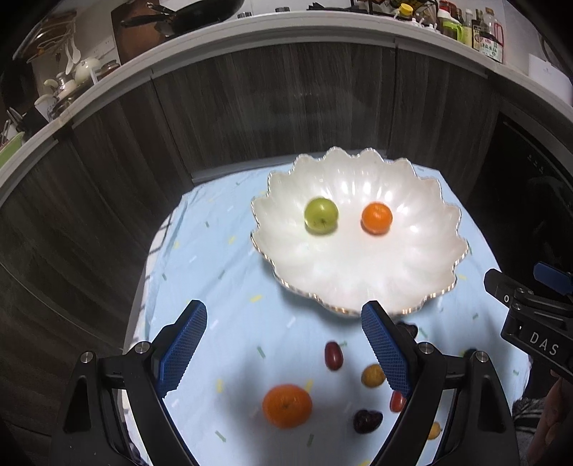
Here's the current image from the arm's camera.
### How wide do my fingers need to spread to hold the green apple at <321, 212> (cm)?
Roughly 4.7 cm.

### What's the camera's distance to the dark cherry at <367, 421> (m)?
About 0.147 m from the camera.

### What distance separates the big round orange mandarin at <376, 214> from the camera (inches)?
Depth: 11.1 in.

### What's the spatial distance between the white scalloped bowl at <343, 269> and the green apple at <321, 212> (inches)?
My estimate is 3.2 in.

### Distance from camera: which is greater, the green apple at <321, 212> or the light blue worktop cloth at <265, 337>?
The green apple is the more distant one.

